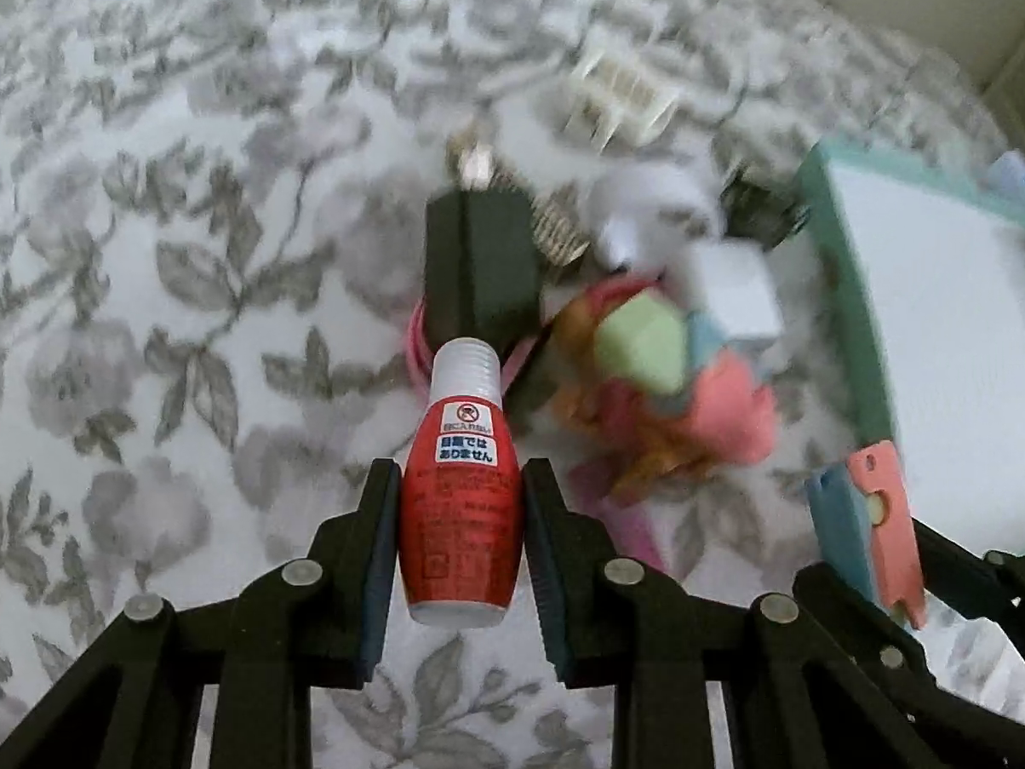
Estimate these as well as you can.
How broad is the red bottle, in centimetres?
2.5
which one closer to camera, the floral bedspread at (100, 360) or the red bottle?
red bottle
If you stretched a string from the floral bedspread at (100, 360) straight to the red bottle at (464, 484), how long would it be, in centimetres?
15.4
